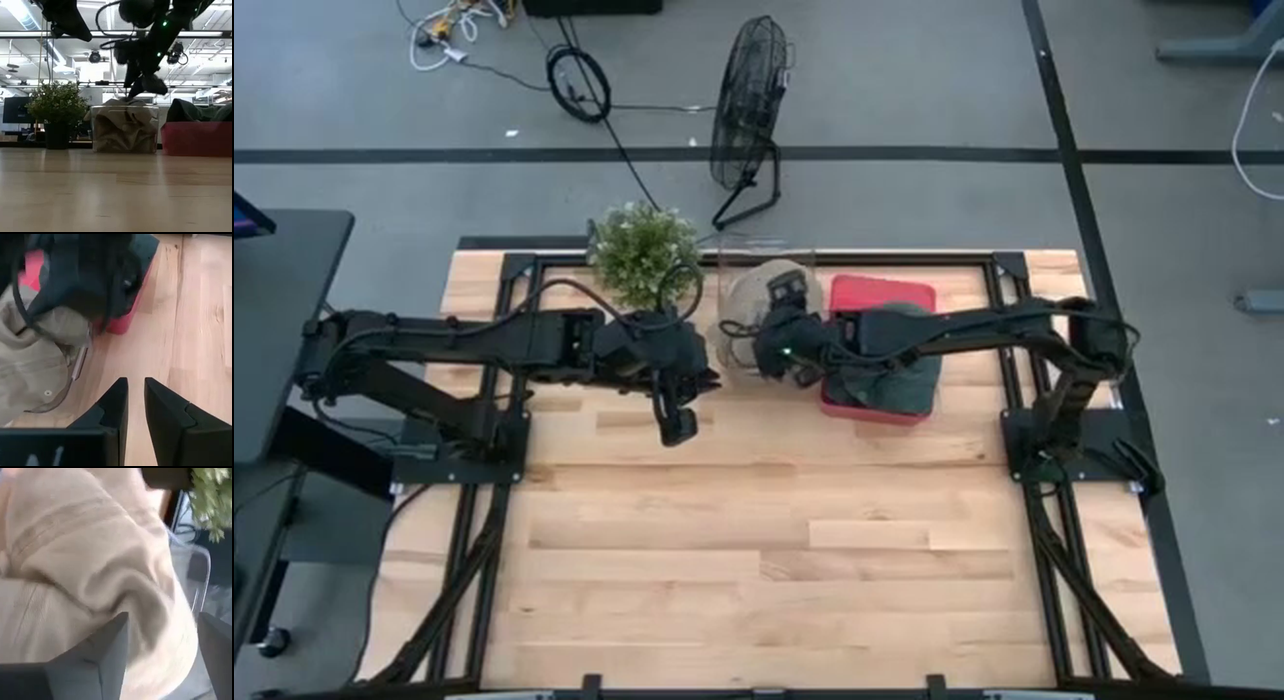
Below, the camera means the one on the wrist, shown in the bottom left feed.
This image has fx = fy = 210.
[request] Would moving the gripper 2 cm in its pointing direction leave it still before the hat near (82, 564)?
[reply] no
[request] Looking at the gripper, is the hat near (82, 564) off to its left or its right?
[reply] left
